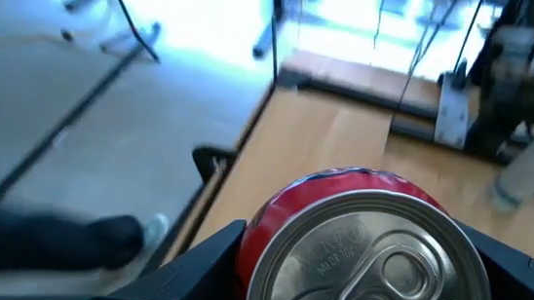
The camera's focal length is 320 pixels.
* **lateral move to align with the can at (362,272) (cm; use signs: + is right):** 0.3
